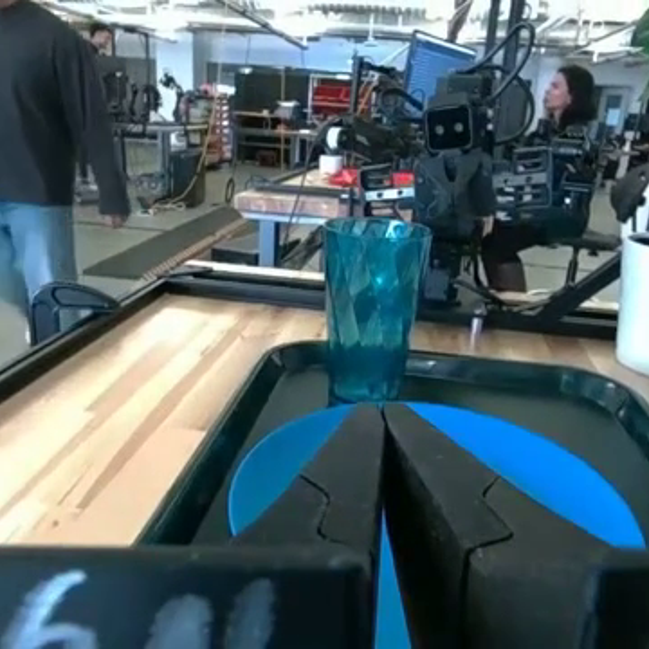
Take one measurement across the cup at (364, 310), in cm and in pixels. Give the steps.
Actual span ≈ 7.8 cm
Edges: (327, 310), (415, 310)
Span in the image = 415 - 327 = 88 px
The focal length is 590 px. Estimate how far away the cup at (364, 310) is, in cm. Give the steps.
Distance = focal length * actual span / span in the image = 590 * 7.8 / 88 = 52.3 cm
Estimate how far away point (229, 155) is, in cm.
513.2
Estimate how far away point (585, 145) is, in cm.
166.1
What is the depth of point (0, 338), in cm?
272.0
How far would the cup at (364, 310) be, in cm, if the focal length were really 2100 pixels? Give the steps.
Distance = focal length * actual span / span in the image = 2100 * 7.8 / 88 = 186.1 cm
